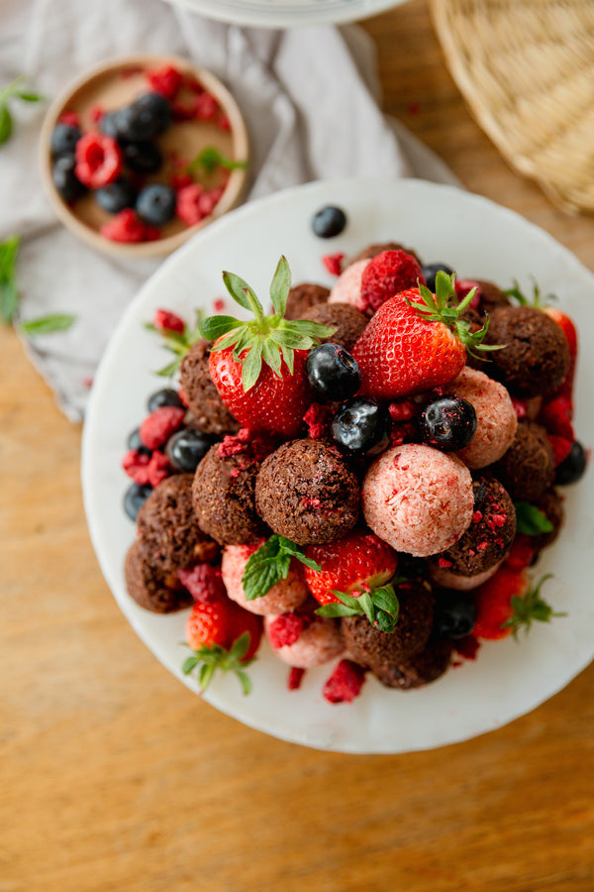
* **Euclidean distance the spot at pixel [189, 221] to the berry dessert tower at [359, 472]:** 0.203 m
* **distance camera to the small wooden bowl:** 0.533 m
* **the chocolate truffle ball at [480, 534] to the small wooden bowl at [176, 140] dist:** 0.266 m
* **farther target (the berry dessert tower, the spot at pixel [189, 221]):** The spot at pixel [189, 221]
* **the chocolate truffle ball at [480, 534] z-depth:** 0.364 m
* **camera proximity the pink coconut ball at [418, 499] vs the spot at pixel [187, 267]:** The pink coconut ball at [418, 499]
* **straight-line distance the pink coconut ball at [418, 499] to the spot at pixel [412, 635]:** 0.065 m
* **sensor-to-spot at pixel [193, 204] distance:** 0.519 m
